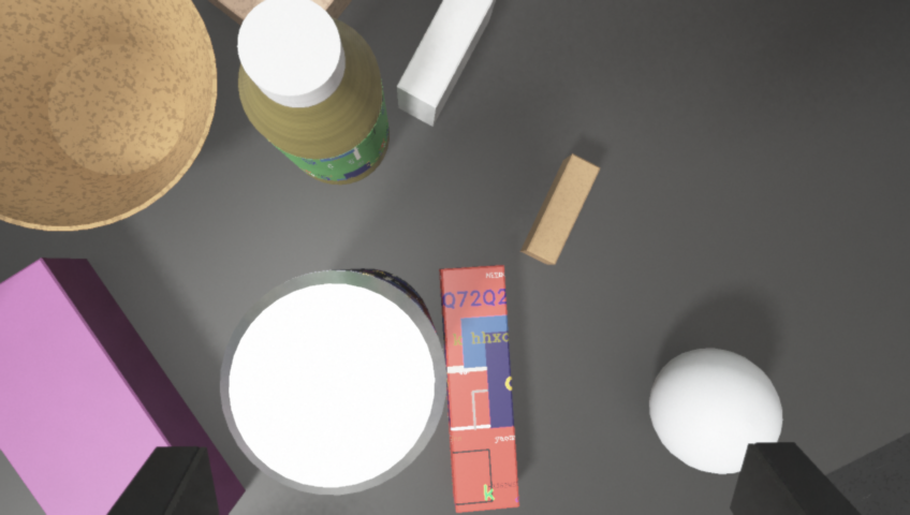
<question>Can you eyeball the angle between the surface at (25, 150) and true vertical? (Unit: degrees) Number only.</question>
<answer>37</answer>
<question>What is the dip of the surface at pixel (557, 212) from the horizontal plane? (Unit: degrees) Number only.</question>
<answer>0</answer>
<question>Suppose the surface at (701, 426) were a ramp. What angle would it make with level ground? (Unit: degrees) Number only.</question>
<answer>37</answer>
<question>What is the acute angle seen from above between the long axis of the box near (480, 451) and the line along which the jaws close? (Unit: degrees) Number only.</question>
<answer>86</answer>
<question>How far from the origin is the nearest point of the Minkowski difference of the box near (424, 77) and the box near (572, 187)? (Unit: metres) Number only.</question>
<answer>0.07</answer>
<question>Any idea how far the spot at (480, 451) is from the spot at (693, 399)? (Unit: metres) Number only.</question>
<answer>0.10</answer>
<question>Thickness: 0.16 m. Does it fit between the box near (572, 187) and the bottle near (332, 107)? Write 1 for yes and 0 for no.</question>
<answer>0</answer>
